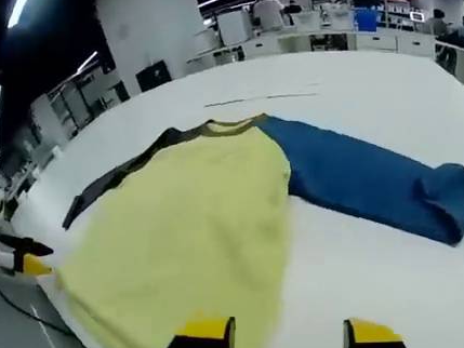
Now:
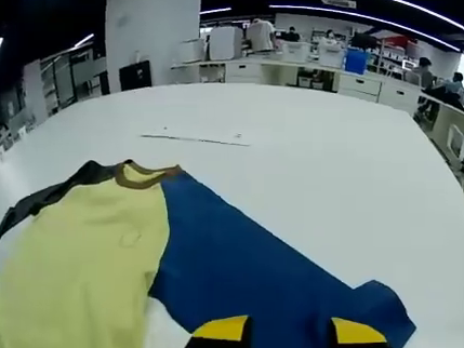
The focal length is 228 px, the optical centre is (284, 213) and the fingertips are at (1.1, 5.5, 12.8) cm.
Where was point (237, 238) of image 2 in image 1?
[342, 146]
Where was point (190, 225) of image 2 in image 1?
[300, 144]
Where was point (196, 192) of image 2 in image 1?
[291, 126]
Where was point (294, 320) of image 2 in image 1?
[403, 188]
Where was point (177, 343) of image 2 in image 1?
[323, 220]
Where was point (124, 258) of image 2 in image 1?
[248, 176]
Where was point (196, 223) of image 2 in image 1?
[303, 143]
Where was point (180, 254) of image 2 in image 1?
[301, 161]
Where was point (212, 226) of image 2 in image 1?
[318, 143]
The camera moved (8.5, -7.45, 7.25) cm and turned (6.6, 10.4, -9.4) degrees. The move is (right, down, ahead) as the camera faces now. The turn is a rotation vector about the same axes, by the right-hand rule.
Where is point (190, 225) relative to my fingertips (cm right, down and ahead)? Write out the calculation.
In image 1: (300, 144)
Lens distortion: too large to triangulate
Depth ≈ 24.9 cm
Right of the camera ≈ -10.8 cm
Down from the camera ≈ 1.3 cm
Offset = (right, down, depth) − fingertips = (-10.8, 1.3, 24.9) − (1.1, 5.5, 12.8) = (-11.9, -4.2, 12.1) cm
Between the fingers? no
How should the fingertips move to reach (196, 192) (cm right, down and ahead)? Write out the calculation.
In image 1: (291, 126)
Lens distortion: too large to triangulate
Depth ≈ 29.2 cm
Right of the camera ≈ -11.9 cm
Down from the camera ≈ -2.8 cm
Offset = (right, down, depth) − fingertips = (-11.9, -2.8, 29.2) − (1.1, 5.5, 12.8) = (-13.0, -8.3, 16.4) cm
Between the fingers? no
